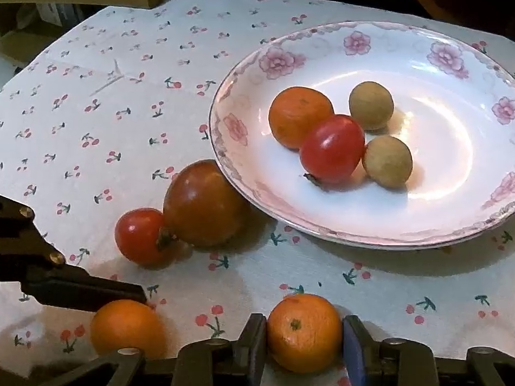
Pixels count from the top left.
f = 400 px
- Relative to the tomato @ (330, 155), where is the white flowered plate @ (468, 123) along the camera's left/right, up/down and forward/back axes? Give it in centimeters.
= 8.8 to the right; 2.9 up; 3.6 forward
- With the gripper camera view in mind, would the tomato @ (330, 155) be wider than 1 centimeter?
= Yes.
